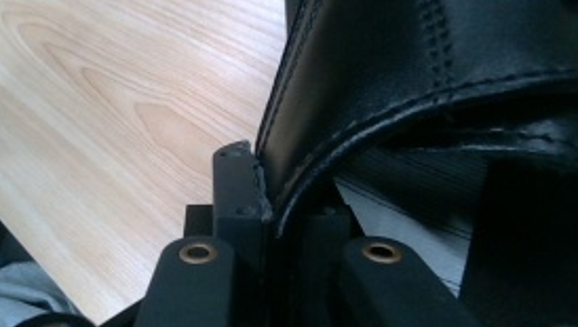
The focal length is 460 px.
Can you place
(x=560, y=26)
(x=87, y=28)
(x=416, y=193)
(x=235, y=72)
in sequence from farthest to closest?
(x=87, y=28)
(x=235, y=72)
(x=416, y=193)
(x=560, y=26)

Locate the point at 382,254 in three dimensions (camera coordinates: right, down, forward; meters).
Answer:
(0.015, 0.015, 0.078)

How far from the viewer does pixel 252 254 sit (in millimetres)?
81

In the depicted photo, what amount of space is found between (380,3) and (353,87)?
0.050 ft

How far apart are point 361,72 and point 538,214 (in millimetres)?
144

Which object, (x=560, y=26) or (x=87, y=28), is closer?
(x=560, y=26)

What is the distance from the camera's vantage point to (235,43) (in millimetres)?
263

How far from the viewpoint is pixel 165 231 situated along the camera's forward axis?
26.0 cm

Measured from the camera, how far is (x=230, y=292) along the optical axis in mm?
64

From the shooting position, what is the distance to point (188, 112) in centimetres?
26.7

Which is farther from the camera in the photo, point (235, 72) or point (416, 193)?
point (235, 72)

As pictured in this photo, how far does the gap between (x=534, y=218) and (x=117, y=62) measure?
0.249 meters

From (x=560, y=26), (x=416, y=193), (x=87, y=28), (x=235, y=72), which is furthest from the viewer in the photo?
(x=87, y=28)

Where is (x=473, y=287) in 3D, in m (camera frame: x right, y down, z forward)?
(0.075, 0.052, 0.203)

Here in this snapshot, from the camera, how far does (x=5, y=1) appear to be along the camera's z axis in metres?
0.349

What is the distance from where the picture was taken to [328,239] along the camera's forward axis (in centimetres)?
8.4

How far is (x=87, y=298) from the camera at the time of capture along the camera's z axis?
0.891ft

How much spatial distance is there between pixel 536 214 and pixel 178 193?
17.3 centimetres

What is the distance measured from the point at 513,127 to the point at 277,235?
4.1cm

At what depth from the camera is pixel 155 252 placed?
0.260 metres

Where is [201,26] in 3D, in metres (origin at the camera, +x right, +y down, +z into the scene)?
(-0.054, -0.084, 0.274)

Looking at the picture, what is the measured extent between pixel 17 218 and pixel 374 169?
0.816 ft

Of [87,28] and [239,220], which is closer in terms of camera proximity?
[239,220]
